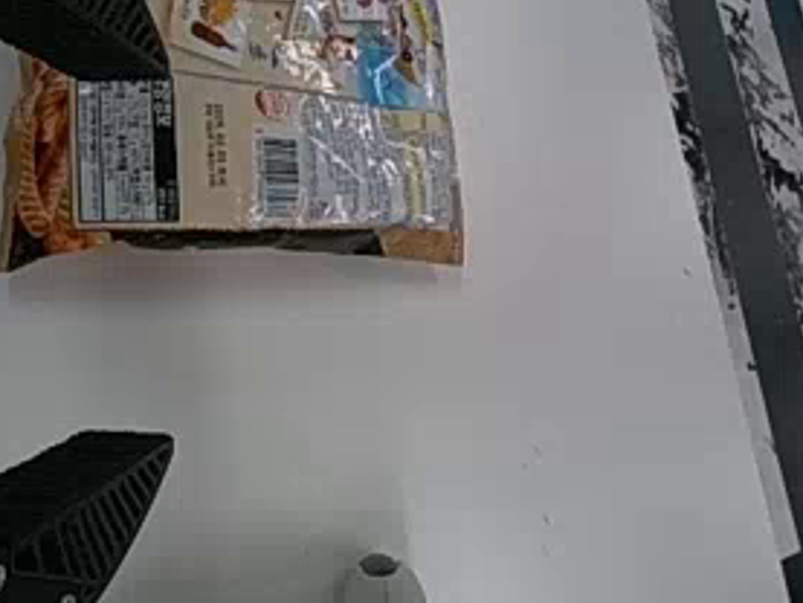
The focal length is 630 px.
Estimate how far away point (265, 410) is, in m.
0.277
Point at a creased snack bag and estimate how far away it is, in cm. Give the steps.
Pixel: (276, 149)
Edges: (21, 90), (444, 82)
Apparent span = √((444 - 21)² + (90 - 82)²) = 423 px
True span ≈ 19.5 cm
Depth = focal length · true span / apparent span = 630 · 19.5 / 423 = 29.0 cm
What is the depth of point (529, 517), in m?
0.337
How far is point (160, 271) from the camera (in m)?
0.269
